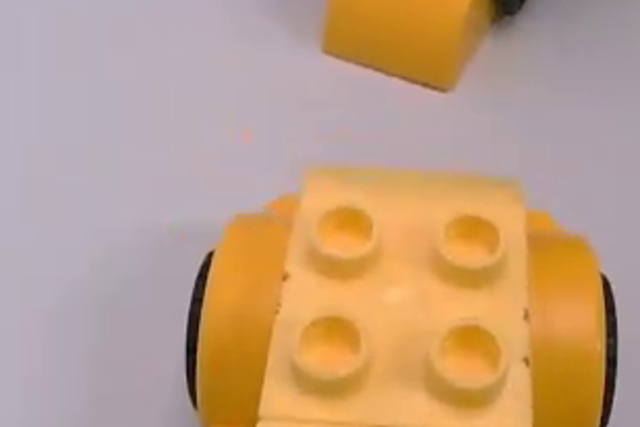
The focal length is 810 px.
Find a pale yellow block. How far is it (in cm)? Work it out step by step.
Location: (400, 324)
Opposite edges: (281, 292), (527, 307)
Span in pixels = √((527 − 281)² + (307 − 292)²) = 246 px
True span ≈ 3.1 cm
Depth = focal length × true span ÷ span in pixels = 810 × 3.1 ÷ 246 = 10.2 cm
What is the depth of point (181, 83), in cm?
18.0
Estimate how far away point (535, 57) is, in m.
0.189
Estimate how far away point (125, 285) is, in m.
0.149
